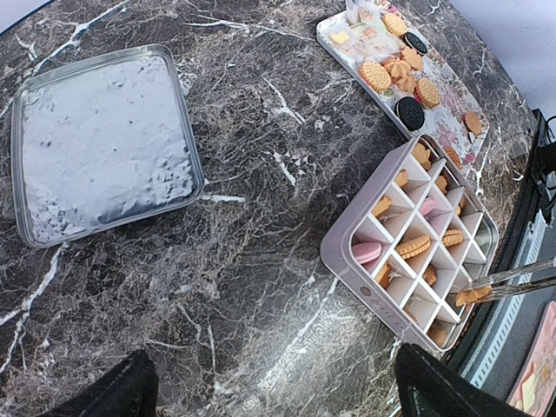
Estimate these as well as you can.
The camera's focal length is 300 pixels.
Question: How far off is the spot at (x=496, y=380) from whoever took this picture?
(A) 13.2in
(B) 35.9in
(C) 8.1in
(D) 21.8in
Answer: (A)

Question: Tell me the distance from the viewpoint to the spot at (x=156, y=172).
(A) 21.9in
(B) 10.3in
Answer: (B)

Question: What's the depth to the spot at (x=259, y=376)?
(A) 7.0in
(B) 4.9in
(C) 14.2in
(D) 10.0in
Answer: (D)

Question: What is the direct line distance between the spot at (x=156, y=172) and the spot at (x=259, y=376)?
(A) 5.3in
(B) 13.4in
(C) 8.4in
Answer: (C)

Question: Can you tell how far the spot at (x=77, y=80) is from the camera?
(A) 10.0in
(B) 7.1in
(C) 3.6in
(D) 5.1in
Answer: (A)

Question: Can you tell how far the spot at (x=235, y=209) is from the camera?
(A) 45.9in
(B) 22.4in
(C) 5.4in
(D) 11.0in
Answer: (D)

